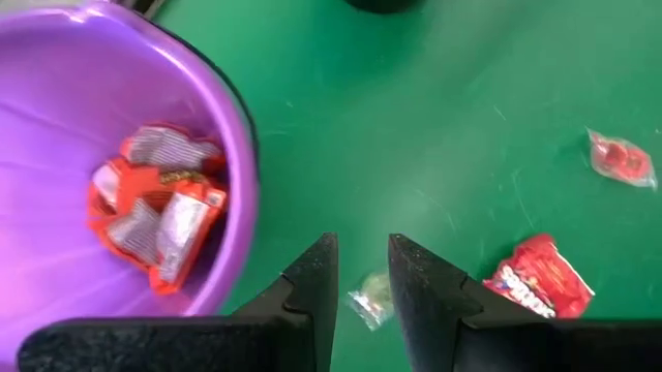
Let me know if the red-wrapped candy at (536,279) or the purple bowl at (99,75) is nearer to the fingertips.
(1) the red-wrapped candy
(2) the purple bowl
(2)
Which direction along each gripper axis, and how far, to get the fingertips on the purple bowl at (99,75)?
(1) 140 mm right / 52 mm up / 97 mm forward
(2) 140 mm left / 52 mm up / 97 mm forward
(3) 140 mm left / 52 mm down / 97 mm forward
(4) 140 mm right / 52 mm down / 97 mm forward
(2)
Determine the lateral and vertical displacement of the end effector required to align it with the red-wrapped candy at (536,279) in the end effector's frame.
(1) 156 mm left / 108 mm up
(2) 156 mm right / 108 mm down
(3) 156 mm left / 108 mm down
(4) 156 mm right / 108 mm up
(2)
